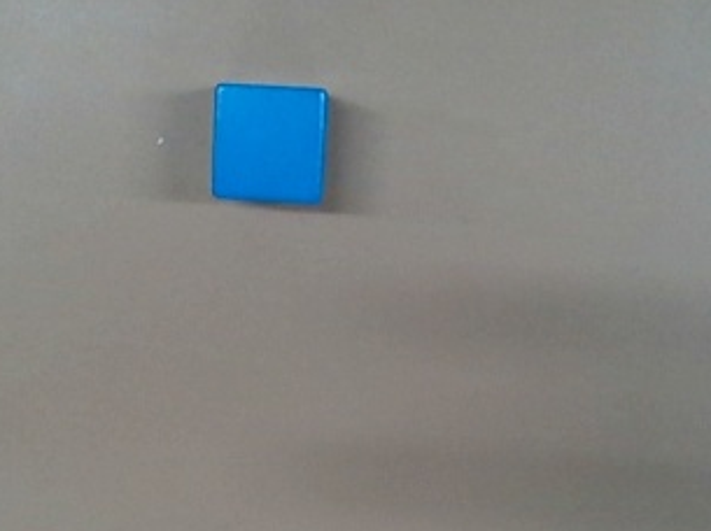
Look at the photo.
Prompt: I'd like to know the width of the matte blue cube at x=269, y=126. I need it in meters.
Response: Maybe 0.049m.

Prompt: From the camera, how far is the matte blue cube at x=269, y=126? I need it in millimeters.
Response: It's about 392mm away.

